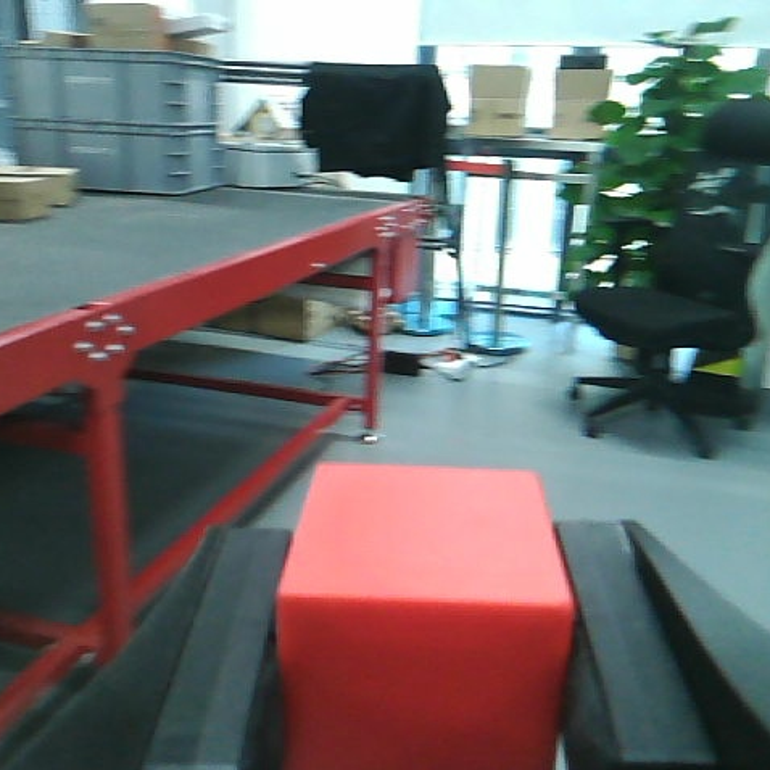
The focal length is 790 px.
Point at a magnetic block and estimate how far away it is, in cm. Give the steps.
Position in the image: (424, 600)
Endpoints: (277, 618), (572, 618)
Apparent span = 572 - 277 = 295 px
Actual span ~ 3.2 cm
Depth = focal length * actual span / apparent span = 790 * 3.2 / 295 = 8.6 cm
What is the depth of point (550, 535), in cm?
9.8
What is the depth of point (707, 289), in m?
2.836
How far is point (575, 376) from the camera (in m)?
3.362
